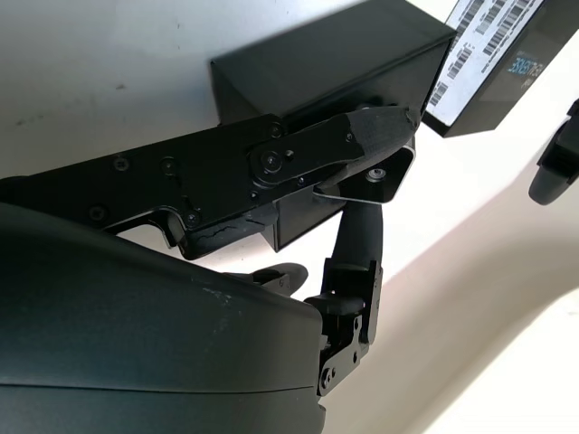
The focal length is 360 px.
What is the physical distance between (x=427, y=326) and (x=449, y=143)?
867 millimetres

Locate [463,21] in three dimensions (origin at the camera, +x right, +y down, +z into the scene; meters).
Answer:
(0.090, -0.107, 0.191)

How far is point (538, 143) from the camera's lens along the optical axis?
2.548ft

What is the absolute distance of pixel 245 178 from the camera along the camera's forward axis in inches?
3.47

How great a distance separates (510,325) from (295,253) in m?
0.99

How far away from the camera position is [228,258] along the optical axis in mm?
234

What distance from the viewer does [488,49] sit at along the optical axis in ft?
0.61

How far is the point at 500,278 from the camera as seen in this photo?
3.744ft

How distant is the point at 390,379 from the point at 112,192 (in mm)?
1098

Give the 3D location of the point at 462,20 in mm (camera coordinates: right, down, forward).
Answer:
(90, -107, 191)

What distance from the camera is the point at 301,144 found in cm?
9.5

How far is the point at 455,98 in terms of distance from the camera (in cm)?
20.4

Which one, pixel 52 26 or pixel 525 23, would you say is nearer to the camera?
pixel 52 26

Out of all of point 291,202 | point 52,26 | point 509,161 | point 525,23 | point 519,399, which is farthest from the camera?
point 519,399

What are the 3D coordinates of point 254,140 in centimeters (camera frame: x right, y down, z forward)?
(-1.1, -2.0, 9.0)

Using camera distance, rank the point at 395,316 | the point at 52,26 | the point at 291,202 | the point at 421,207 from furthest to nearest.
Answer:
the point at 395,316, the point at 421,207, the point at 291,202, the point at 52,26

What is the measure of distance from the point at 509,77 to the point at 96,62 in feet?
0.71

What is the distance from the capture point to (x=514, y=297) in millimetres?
1110

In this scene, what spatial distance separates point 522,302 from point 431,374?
1.230 feet

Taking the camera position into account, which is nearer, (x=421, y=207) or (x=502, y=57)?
(x=502, y=57)

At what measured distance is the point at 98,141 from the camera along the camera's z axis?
0.12 metres

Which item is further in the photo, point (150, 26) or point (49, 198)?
point (150, 26)

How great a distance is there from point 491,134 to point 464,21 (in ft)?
0.97
